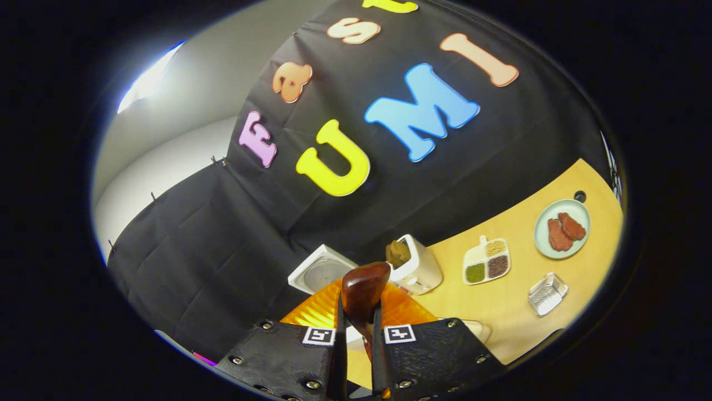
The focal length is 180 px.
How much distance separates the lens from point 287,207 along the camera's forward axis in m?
0.992

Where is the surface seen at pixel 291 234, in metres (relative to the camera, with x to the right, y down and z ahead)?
(-0.431, 0.231, 1.094)

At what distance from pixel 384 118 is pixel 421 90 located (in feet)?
0.606

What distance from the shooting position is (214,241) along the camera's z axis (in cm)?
80.8

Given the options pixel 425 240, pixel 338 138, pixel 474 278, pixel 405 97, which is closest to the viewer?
pixel 474 278

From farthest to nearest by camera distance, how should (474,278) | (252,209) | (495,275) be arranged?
(252,209), (474,278), (495,275)

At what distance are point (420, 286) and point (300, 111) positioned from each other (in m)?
0.910

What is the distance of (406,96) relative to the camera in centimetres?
49.6

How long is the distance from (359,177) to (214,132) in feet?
7.772

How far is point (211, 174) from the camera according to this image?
3.110 ft

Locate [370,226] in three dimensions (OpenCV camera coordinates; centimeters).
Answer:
(6.1, 13.2, 86.1)

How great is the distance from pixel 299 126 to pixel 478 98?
727 millimetres

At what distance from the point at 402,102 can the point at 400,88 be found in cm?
5.9

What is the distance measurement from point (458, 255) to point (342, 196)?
569 millimetres

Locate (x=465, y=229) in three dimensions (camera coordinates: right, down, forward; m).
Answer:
(0.484, 0.133, 0.688)

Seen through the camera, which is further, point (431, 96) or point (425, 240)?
point (425, 240)

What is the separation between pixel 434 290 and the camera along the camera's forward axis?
52.3 cm

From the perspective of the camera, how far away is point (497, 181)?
525mm

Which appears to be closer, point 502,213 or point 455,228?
point 502,213

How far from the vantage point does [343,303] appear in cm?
9.2

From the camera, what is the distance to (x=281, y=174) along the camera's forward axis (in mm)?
884

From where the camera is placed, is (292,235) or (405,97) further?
(292,235)

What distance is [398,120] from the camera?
1.834 feet
